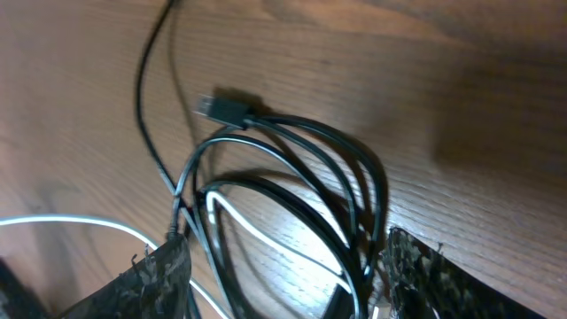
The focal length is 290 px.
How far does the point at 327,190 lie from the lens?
0.153 metres

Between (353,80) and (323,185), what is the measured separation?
0.056m

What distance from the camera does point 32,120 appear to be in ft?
1.089

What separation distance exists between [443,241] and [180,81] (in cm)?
18.6

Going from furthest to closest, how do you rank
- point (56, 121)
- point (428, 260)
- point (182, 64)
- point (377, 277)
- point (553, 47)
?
point (56, 121)
point (182, 64)
point (377, 277)
point (553, 47)
point (428, 260)

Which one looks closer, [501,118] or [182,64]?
[501,118]

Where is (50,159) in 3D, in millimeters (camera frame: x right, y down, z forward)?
(-256, 1, 316)

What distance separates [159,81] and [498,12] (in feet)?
0.665

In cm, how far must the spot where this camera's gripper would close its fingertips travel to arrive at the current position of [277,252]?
8.2

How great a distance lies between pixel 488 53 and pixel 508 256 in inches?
3.24

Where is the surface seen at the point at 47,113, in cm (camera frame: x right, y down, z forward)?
(-25.5, -4.8, 31.1)

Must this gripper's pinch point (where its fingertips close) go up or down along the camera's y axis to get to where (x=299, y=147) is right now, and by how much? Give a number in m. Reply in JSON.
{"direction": "up", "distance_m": 0.041}

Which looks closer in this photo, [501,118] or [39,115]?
[501,118]

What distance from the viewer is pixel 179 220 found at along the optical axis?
214 millimetres

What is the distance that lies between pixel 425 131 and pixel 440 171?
1.9cm

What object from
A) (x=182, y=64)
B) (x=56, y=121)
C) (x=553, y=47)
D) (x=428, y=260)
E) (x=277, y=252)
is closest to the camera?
(x=428, y=260)

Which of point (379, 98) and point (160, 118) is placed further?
point (160, 118)

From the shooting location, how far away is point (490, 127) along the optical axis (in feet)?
0.378

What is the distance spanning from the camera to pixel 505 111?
0.368 feet

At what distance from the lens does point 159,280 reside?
0.075m

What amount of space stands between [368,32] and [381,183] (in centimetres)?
7.2

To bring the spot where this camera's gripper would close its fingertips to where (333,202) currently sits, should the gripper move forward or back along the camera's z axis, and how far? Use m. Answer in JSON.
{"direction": "forward", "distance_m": 0.057}

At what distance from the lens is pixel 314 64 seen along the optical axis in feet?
0.494

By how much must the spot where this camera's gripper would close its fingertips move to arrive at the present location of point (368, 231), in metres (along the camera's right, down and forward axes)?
(0.044, 0.002, 0.050)

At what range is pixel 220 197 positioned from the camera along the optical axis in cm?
19.0

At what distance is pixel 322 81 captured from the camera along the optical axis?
0.149 metres

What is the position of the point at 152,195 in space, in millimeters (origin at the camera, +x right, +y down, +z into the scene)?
(-102, 30, 230)
